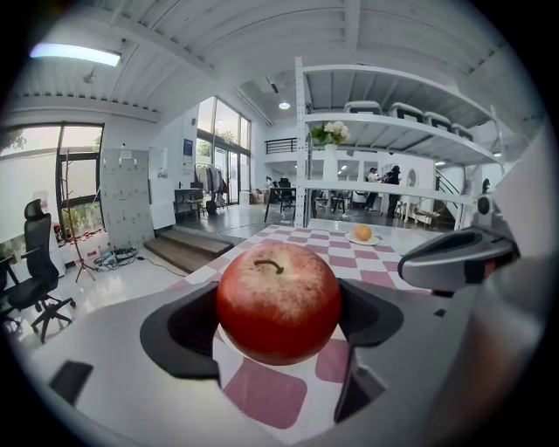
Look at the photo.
What's the z-distance of the spot at [189, 147] from the camera? A rough figure will do.
Answer:
Depth: 282 centimetres.
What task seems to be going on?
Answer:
A gripper seems to be picking up and moving fruit at a table with a checkered cloth.
Say which is more distant from the camera: the spot at pixel [341, 120] or the spot at pixel [174, 264].
Answer:
The spot at pixel [174, 264] is farther.
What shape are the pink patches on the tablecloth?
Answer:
They are roughly square with rounded corners.
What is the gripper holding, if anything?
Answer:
It is holding a red apple between its dark fingers.
Tell me how far it is between the spot at [189, 147] and the spot at pixel [218, 194]. A rough figure will do.
Answer:
About 163 centimetres apart.
